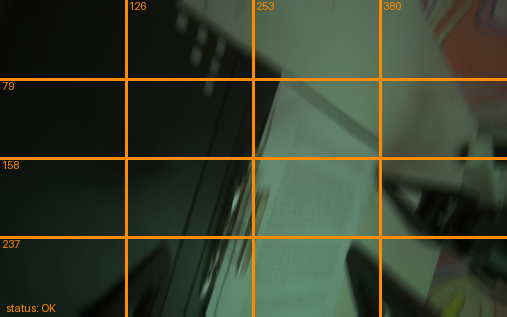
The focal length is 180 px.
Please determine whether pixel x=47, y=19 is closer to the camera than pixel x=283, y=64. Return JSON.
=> {"answer": true}
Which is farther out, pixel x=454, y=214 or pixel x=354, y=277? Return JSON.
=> {"answer": "pixel x=454, y=214"}
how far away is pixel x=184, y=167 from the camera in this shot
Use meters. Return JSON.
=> {"answer_m": 0.139}
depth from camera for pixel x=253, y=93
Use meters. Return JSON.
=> {"answer_m": 0.158}
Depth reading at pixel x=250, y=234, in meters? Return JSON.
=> {"answer_m": 0.150}
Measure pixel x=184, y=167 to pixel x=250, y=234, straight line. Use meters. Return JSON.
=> {"answer_m": 0.076}
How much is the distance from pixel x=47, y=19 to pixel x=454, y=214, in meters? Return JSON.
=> {"answer_m": 0.403}
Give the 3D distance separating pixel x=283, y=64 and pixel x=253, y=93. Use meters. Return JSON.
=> {"answer_m": 0.044}
